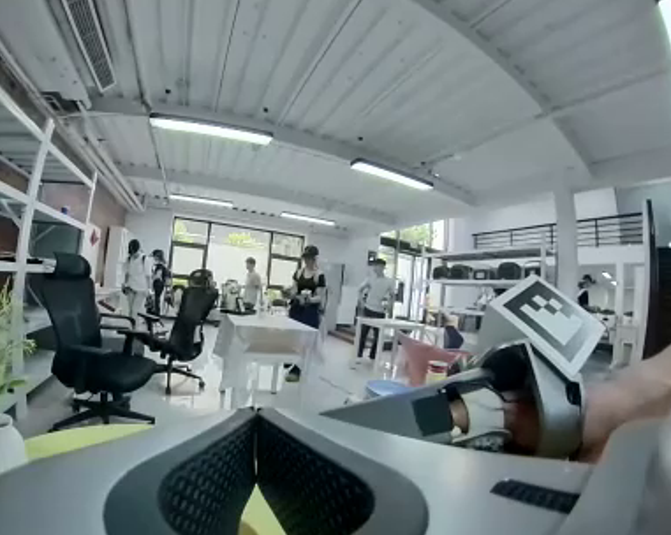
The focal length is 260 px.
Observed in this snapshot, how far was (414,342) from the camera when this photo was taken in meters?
1.668

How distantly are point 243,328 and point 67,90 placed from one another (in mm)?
2631

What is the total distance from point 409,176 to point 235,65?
240.3 cm

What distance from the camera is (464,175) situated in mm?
4139

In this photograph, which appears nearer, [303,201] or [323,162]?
[323,162]

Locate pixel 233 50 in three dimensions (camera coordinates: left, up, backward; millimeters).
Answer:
(736, 1883, -1824)

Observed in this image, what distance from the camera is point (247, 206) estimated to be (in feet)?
16.499

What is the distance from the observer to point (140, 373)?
48.32 inches

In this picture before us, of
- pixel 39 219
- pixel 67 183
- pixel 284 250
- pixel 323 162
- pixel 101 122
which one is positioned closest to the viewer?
pixel 39 219

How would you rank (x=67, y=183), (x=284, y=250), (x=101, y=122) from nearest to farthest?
(x=67, y=183) → (x=101, y=122) → (x=284, y=250)

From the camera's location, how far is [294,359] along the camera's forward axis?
1.867m

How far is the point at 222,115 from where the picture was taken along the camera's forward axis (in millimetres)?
2668

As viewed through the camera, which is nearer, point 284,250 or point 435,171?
point 435,171

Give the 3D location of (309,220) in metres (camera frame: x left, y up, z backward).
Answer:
(0.529, 0.980, -5.584)

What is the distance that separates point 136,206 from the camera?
13.460ft

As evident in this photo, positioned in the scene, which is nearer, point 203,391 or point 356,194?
point 203,391

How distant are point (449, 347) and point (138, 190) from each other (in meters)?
5.992

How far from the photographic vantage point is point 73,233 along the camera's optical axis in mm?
1806

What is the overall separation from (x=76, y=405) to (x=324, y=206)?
5.157 meters

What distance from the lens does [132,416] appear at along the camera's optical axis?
4.241 ft

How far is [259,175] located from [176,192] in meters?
1.671

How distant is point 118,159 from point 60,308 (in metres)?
3.816

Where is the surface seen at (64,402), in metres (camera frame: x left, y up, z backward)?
(1.971, -1.038, -1.184)
